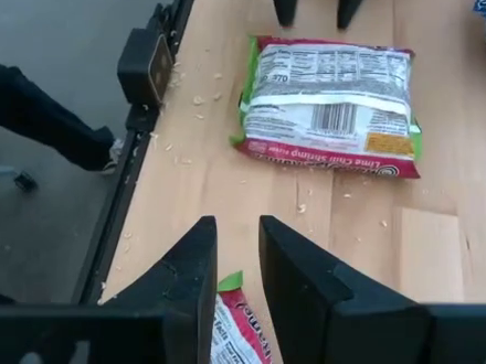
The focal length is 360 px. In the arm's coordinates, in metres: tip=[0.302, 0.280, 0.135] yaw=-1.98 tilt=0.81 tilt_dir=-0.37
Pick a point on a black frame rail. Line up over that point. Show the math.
Black frame rail: pixel (155, 40)
Spot straight below the gripper: (234, 289)
Error right in the picture ≈ -0.056 m
Error up in the picture ≈ 0.177 m
Picture right, in the arm's axes = (cos(yaw), sin(yaw)) = (cos(-1.98), sin(-1.98)) = (-0.398, -0.917)
Picture up, in the arm's axes = (-sin(yaw), cos(yaw)) = (0.917, -0.398)
Move = error right × picture right + error up × picture up = -0.056 × (-0.398, -0.917) + 0.177 × (0.917, -0.398) = (0.185, -0.019) m
New position = tip + move = (0.302, 0.280) + (0.185, -0.019) = (0.487, 0.261) m
Length of the move = √(0.185² + (-0.019)²) = 0.186 m
Lined up before moving (within 0.02 m)? 0.186 ≥ 0.02, so no
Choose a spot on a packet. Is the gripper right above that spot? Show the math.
Packet: pixel (326, 117)
Spot straight below the gripper: (234, 289)
Error right in the picture ≈ 0.070 m
Error up in the picture ≈ 0.115 m
Picture right, in the arm's axes = (cos(yaw), sin(yaw)) = (cos(-1.98), sin(-1.98)) = (-0.398, -0.917)
Picture up, in the arm's axes = (-sin(yaw), cos(yaw)) = (0.917, -0.398)
Move = error right × picture right + error up × picture up = 0.070 × (-0.398, -0.917) + 0.115 × (0.917, -0.398) = (0.078, -0.110) m
New position = tip + move = (0.302, 0.280) + (0.078, -0.110) = (0.380, 0.170) m
Length of the move = √(0.078² + (-0.110)²) = 0.135 m
Lined up (within 0.02 m)? 0.135 ≥ 0.02, so no
